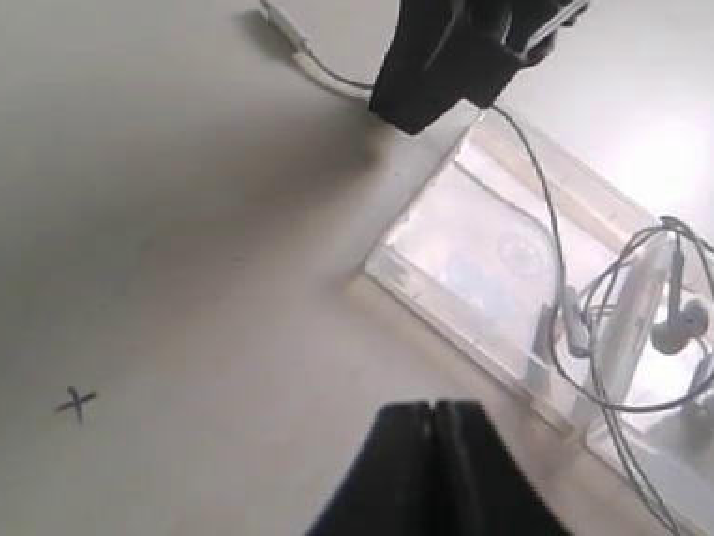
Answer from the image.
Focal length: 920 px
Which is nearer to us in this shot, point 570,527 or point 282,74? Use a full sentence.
Between point 282,74 and point 570,527, the nearer to the camera turns out to be point 570,527.

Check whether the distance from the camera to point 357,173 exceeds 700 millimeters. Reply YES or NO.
NO

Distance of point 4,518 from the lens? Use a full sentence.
The camera's distance to point 4,518 comes out to 220 millimeters.

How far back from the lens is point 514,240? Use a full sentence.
From the lens, point 514,240 is about 345 millimeters away.

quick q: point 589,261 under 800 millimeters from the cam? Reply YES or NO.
YES

